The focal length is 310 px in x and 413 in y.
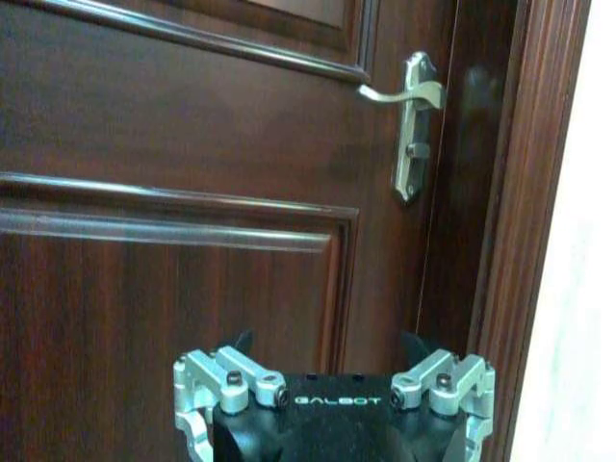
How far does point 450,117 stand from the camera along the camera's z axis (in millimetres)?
421

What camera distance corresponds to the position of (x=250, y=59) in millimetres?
357

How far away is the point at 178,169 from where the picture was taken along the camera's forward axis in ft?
1.150

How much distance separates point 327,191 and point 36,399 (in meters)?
0.380

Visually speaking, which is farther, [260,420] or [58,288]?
[58,288]

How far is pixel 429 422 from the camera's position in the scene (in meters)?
0.117

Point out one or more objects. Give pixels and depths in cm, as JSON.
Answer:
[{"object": "dark wooden door", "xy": [192, 145], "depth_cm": 35.1}]

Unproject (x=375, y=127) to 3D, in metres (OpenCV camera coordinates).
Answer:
(0.083, -0.106, 0.412)

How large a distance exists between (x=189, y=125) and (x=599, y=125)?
513 millimetres

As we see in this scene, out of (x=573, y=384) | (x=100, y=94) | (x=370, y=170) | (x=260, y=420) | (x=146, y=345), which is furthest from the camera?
(x=573, y=384)

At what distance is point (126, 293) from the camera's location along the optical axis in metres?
0.354

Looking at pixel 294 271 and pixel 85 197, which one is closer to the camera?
pixel 85 197

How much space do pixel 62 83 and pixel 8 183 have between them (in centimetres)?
9.1

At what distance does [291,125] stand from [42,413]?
0.377 metres

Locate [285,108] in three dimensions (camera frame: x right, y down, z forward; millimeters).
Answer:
(-33, -114, 376)

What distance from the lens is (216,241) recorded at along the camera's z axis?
37.5cm

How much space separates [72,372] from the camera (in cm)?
35.1

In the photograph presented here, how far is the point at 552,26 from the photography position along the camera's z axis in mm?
335
